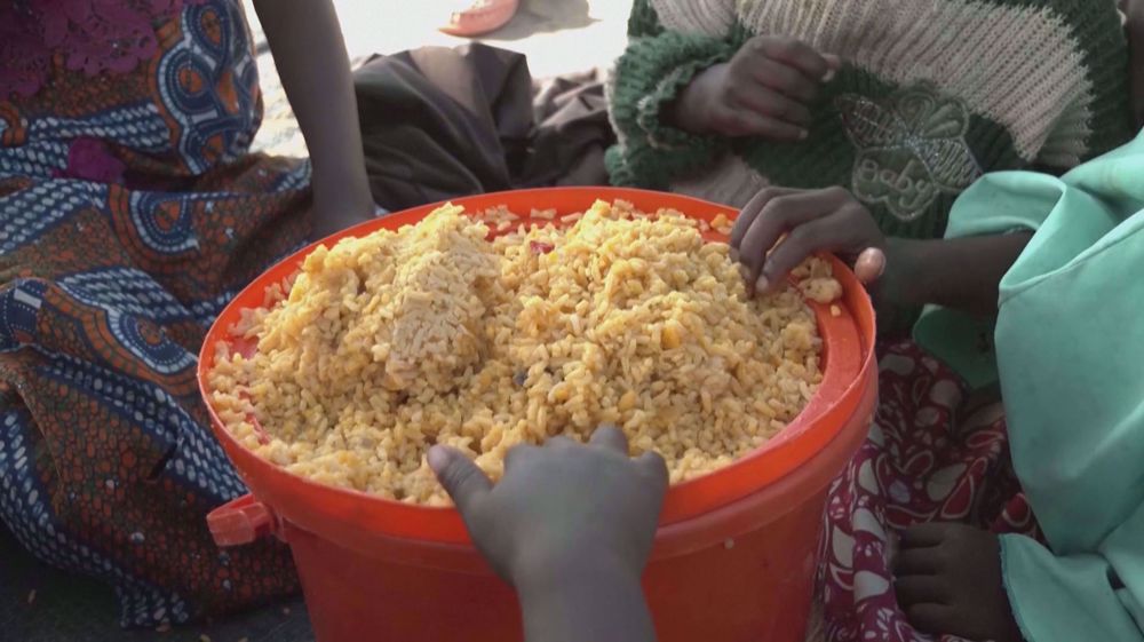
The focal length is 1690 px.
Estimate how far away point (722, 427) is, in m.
0.822
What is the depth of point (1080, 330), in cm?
96.6
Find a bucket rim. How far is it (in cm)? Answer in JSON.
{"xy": [677, 499], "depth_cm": 77.1}
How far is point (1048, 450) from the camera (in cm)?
98.9
